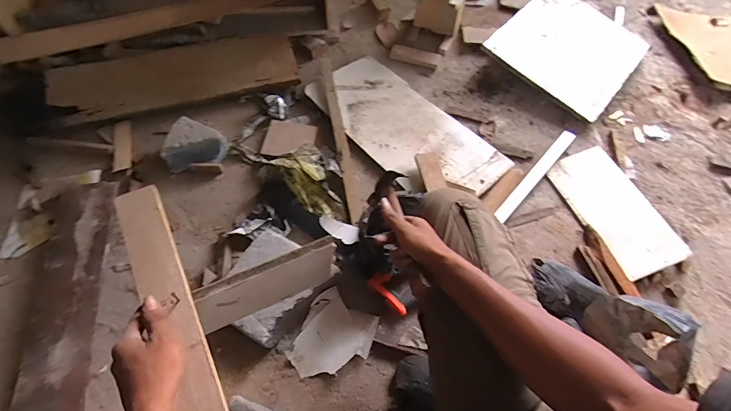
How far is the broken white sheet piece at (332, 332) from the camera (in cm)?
75.8
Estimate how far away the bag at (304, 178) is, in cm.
90.9
